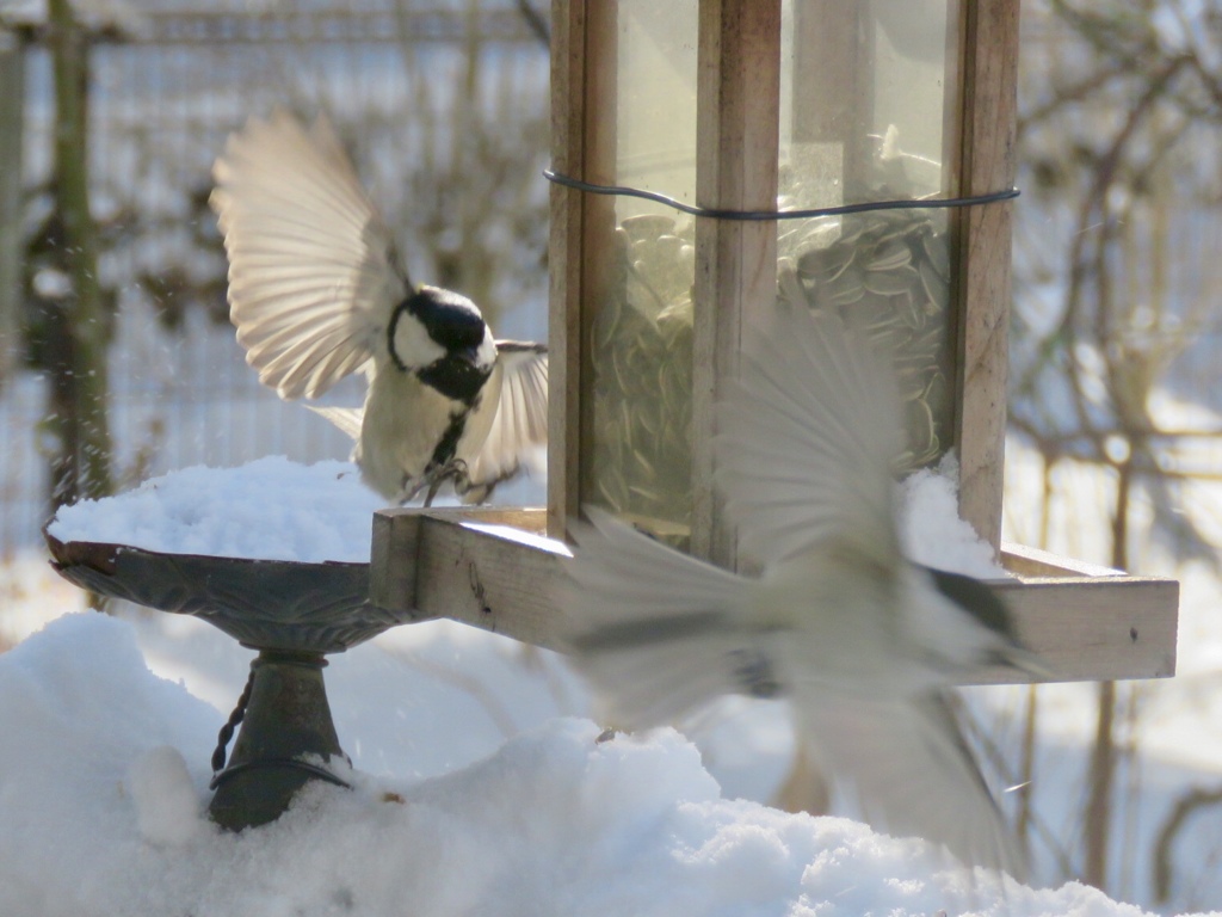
Let me know how far beyond the great tit located at (x=808, y=594) the point at (x=168, y=504) sits along the viewing direction. Use cm. 15.1 cm
What's the length of the vector from the great tit located at (x=808, y=594) to the point at (x=733, y=681)? Use cm. 3.3 cm
Check whether the distance from the camera to the point at (x=733, y=681) exceeds 38 cm. Return a boolean. true
Which is nearest the camera out of the point at (x=628, y=756) and the point at (x=1037, y=595)? the point at (x=1037, y=595)
